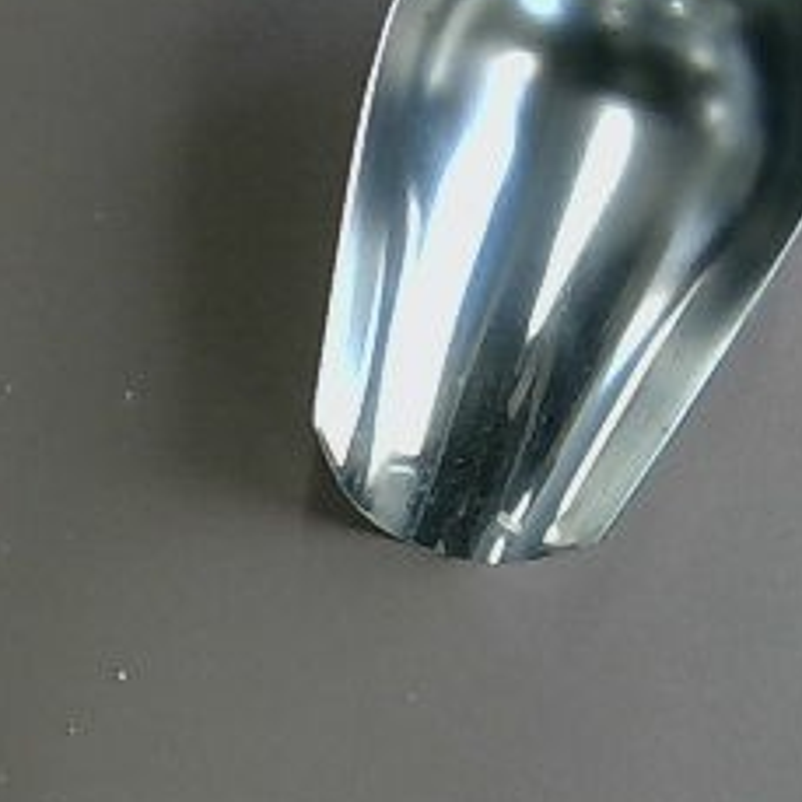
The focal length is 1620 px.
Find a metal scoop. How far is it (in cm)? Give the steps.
Location: (579, 204)
Edges: (361, 104), (800, 223)
Apparent span = sqrt((800 - 361)^2 + (223 - 104)^2) = 455 px
Actual span: about 9.6 cm
Distance = focal length * actual span / apparent span = 1620 * 9.6 / 455 = 34.2 cm
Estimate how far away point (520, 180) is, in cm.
35.8
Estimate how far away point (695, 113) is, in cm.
35.1
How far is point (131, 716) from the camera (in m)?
0.362
